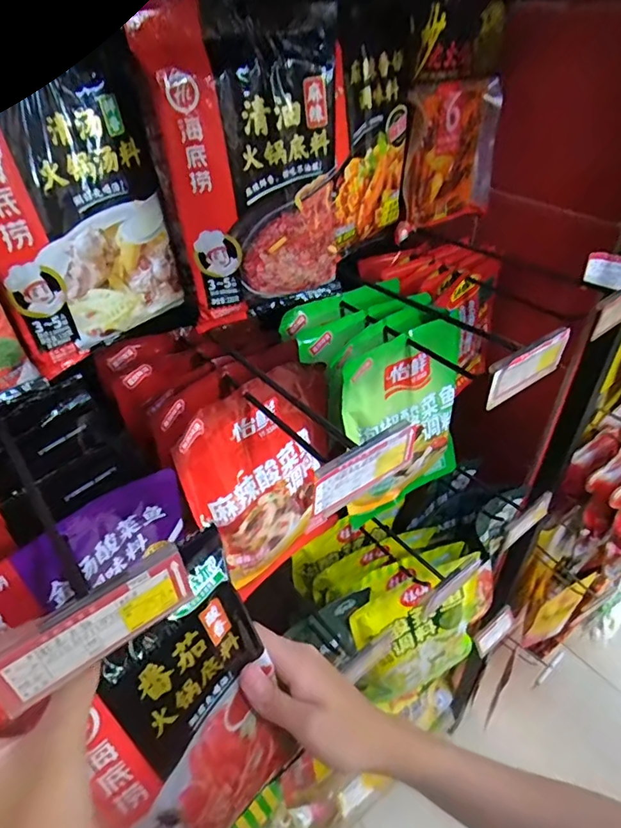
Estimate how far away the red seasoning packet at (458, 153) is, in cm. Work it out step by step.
Opposite edges: (454, 80), (445, 221)
Physical size ≈ 16.8 cm
Apparent size = √((454 - 445)² + (221 - 80)²) = 141 px
Focal length ≈ 510 px
Distance from the camera = focal length × physical size / apparent size = 510 × 16.8 / 141 = 60.8 cm
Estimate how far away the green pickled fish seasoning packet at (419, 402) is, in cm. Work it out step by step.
Opposite edges: (450, 323), (356, 525)
Physical size ≈ 27.0 cm
Apparent size = √((450 - 356)² + (525 - 323)²) = 223 px
Distance from the camera = focal length × physical size / apparent size = 510 × 27.0 / 223 = 61.7 cm
